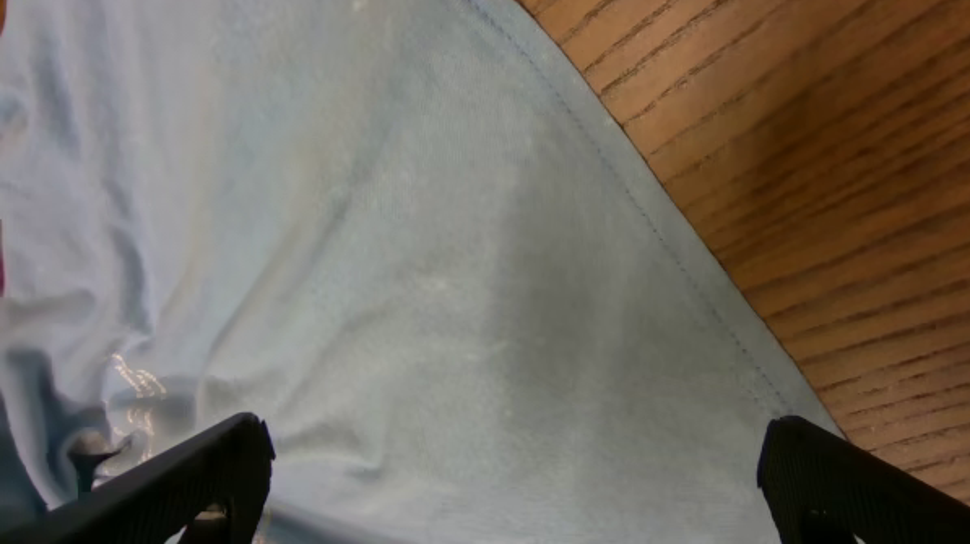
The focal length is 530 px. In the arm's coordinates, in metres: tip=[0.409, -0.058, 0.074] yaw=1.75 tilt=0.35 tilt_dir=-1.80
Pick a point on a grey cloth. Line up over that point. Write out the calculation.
Grey cloth: at (351, 241)
Where the gripper would land: (598, 288)
Offset right in the image ~ -0.092 m
Offset up in the image ~ 0.007 m
Image right, in the arm's axes = (cos(yaw), sin(yaw)) = (cos(1.75), sin(1.75)) = (-0.178, 0.984)
Image up, in the arm's axes = (-sin(yaw), cos(yaw)) = (-0.984, -0.178)
Move = offset right * image right + offset up * image up = -0.092 * (-0.178, 0.984) + 0.007 * (-0.984, -0.178) = (0.009, -0.092) m
Target = tip + move = (0.409, -0.058) + (0.009, -0.092) = (0.418, -0.150) m
Length of the move = sqrt(0.009**2 + (-0.092)**2) = 0.092 m
Lined up to begin with (within 0.02 m)? 0.092 >= 0.02, so no
